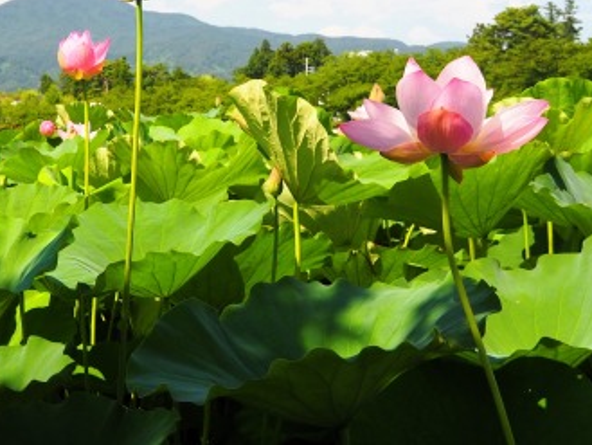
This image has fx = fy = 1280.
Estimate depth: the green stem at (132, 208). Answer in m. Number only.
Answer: 1.48
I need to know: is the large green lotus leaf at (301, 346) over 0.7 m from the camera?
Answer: yep
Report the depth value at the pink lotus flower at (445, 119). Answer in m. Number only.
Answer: 1.45
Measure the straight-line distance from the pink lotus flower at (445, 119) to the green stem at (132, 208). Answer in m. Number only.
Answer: 0.37
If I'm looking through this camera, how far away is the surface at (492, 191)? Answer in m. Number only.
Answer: 1.52
